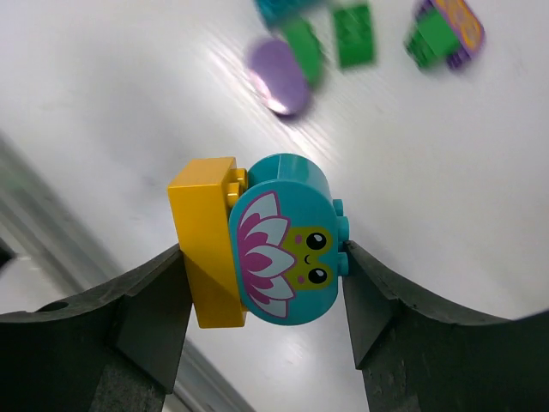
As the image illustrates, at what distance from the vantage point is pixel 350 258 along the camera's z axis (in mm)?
124

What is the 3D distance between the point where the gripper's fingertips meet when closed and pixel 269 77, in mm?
170

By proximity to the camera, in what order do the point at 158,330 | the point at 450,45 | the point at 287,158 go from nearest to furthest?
1. the point at 158,330
2. the point at 287,158
3. the point at 450,45

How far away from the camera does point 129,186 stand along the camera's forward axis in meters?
0.329

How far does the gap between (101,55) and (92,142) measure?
0.085m

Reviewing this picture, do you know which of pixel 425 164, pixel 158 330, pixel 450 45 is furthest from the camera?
pixel 425 164

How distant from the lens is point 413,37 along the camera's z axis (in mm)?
262

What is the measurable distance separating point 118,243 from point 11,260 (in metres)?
0.129

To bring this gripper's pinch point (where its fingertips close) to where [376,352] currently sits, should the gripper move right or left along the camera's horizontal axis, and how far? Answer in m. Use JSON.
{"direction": "right", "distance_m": 0.031}

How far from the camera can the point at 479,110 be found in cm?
27.7

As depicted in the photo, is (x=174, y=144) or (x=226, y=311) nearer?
(x=226, y=311)

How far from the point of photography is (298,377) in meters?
0.317

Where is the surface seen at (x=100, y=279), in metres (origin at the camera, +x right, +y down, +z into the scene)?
(-0.186, 0.078, 0.343)

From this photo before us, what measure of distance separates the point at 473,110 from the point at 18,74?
43.5 cm

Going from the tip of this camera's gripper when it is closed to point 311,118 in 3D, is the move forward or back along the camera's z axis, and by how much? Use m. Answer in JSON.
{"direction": "forward", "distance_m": 0.148}

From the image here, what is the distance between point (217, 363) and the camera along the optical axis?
32.9 centimetres

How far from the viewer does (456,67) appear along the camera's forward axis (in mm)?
269

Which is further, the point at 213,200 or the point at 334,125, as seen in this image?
the point at 334,125

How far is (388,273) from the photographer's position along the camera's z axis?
0.102 meters

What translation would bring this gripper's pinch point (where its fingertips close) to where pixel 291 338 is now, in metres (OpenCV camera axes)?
(0.014, 0.108, 0.166)

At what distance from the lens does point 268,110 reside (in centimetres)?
30.2

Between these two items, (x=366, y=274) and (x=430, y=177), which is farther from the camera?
(x=430, y=177)

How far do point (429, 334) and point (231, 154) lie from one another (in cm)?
27.1

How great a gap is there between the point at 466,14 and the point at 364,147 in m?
0.120

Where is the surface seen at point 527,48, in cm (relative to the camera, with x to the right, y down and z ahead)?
(19.8, -12.5, 26.8)

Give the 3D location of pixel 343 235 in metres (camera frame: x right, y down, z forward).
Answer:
(0.022, 0.012, 0.123)

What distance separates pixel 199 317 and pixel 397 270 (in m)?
0.208
